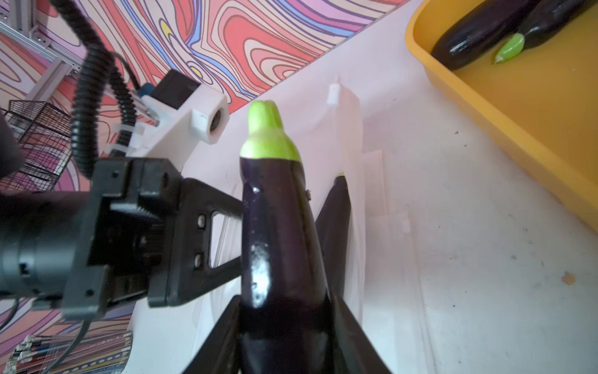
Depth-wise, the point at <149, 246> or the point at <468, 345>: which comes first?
The point at <149, 246>.
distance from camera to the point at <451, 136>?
22.5 cm.
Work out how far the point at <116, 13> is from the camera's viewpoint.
48.0 cm.
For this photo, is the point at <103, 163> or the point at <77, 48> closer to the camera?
The point at <103, 163>.
